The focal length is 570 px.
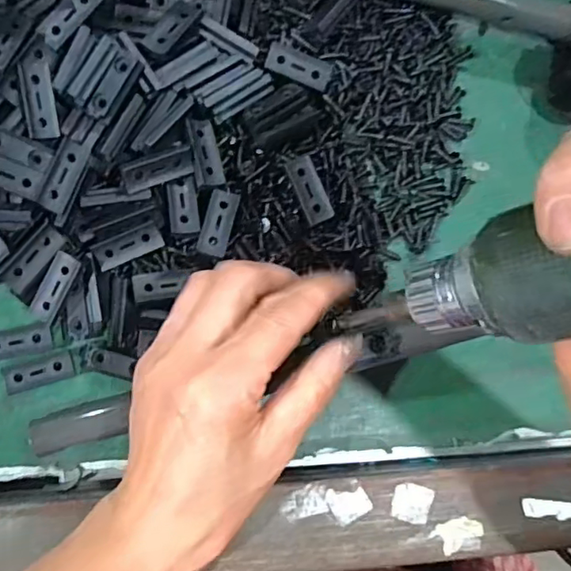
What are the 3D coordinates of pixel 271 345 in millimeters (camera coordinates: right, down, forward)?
(-7, 23, 217)

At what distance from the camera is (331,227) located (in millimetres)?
312

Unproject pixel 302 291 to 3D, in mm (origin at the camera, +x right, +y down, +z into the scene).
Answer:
(5, 3, 235)

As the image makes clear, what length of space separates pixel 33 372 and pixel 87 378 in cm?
2.7

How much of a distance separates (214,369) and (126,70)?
15.6cm

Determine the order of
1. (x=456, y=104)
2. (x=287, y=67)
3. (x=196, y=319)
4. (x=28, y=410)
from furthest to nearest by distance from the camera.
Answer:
(x=456, y=104)
(x=287, y=67)
(x=28, y=410)
(x=196, y=319)

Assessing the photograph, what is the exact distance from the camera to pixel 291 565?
280 mm

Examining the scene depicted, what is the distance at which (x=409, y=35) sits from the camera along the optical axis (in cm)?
34.1

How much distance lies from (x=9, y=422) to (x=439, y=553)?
0.227 meters

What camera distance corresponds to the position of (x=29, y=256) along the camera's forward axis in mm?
259

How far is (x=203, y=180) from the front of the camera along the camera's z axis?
278 mm

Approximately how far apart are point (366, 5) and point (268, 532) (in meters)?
0.288

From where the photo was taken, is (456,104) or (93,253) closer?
(93,253)

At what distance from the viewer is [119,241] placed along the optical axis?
0.271 metres

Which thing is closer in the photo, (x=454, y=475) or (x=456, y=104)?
(x=454, y=475)

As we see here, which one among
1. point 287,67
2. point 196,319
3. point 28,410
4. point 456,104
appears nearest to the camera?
point 196,319

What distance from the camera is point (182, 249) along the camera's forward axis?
284 millimetres

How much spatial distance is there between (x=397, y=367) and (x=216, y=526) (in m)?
0.141

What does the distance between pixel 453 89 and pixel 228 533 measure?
0.269 metres

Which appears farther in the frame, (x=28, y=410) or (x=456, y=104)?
(x=456, y=104)

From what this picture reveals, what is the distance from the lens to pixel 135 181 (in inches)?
10.49

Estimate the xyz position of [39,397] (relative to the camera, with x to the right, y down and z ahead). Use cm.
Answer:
(-12.5, 5.7, 26.9)

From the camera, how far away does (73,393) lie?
0.274 metres
